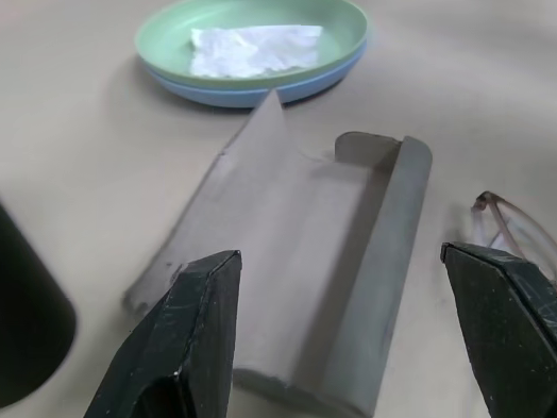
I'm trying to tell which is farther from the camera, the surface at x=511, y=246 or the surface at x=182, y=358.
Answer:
The surface at x=511, y=246.
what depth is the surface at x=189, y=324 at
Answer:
Depth: 2.7 inches.
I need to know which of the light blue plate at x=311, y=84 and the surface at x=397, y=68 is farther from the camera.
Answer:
The surface at x=397, y=68 is farther.
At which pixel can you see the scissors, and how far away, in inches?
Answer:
I don't see any scissors in this image.
